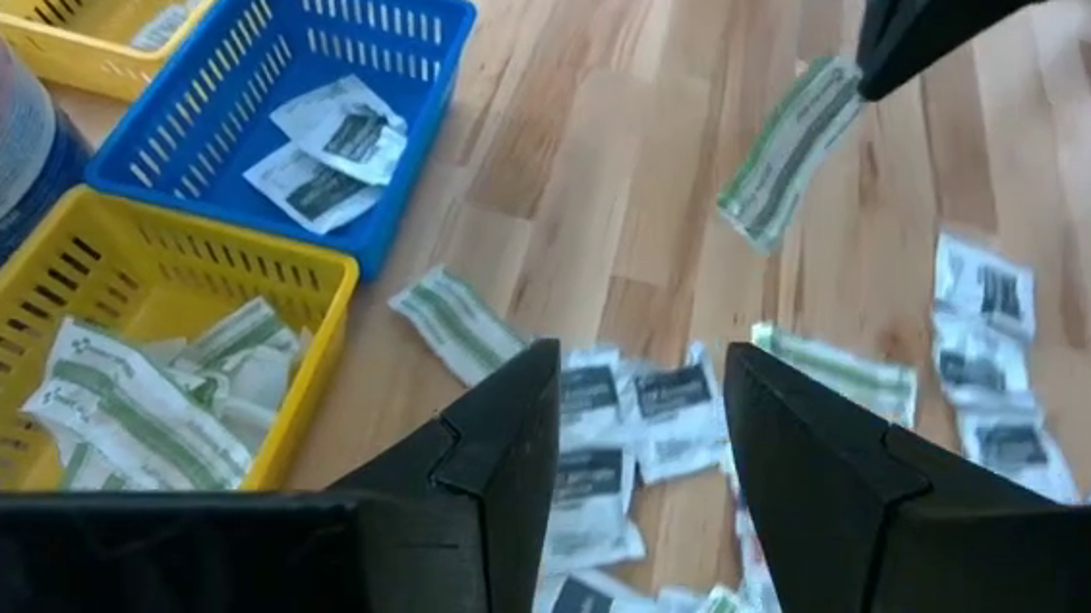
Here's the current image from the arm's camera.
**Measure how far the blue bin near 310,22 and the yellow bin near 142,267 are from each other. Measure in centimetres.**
15.4 cm

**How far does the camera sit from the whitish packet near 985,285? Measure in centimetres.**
34.5 cm

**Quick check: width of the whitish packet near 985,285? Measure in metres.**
0.059 m

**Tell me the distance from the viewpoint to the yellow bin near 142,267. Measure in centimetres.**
26.3 cm

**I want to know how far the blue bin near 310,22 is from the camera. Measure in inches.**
13.1 in

